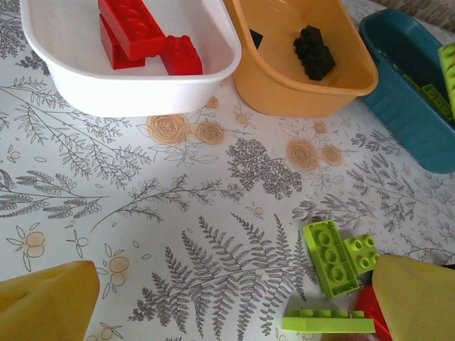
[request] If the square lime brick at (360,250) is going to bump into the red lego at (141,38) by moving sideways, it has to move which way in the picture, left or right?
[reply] left
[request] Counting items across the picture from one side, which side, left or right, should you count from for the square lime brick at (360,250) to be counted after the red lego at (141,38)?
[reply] left
